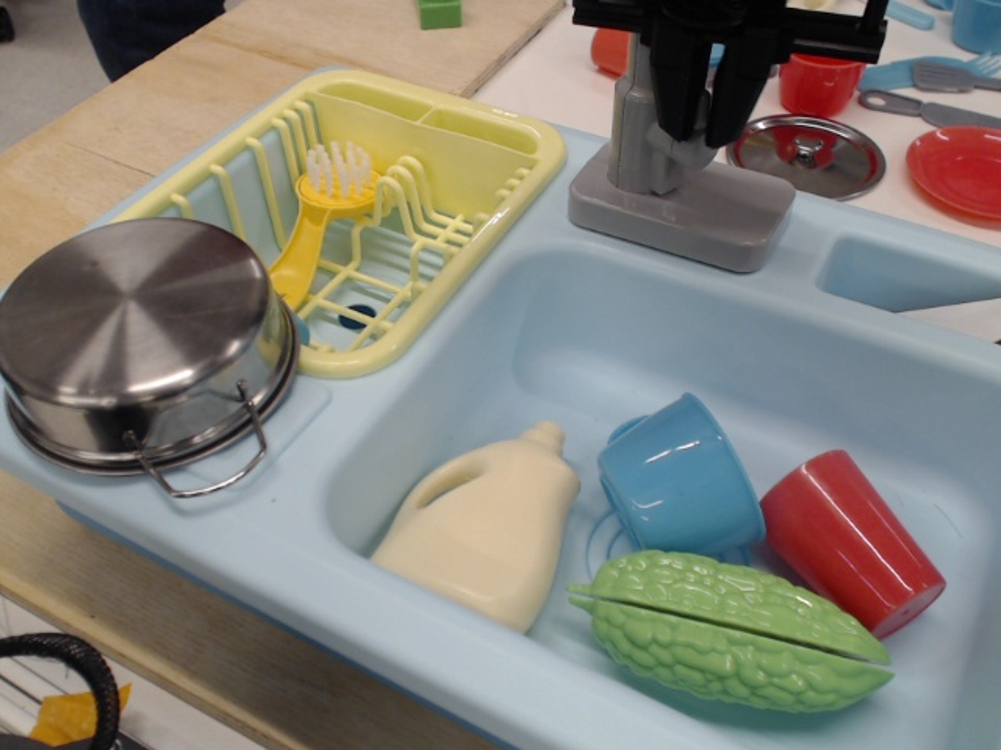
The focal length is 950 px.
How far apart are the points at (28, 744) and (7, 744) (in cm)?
0.6
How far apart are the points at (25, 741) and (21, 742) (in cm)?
0.1
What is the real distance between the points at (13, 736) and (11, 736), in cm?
0.0
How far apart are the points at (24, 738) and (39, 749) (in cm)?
0.6
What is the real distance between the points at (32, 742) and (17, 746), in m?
0.004
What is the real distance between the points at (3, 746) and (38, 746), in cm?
0.9
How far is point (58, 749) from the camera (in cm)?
25.7
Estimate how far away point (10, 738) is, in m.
0.26
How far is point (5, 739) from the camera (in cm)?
25.9
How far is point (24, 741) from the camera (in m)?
0.26
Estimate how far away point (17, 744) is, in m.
0.26
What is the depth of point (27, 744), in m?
0.26
